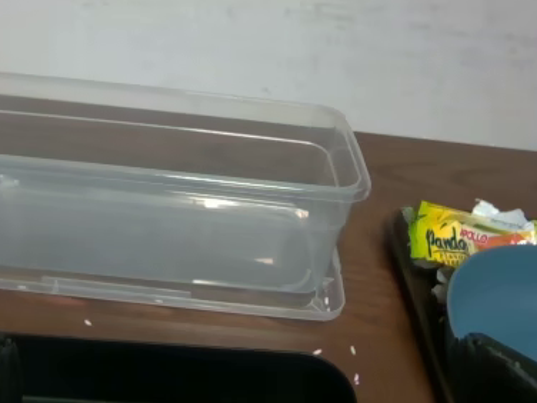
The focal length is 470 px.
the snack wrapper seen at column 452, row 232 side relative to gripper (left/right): right
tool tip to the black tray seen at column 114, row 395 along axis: 110 mm
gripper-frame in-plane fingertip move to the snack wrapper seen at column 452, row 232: right 166 mm; down 107 mm
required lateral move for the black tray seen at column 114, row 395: left
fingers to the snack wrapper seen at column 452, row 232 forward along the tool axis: 232 mm
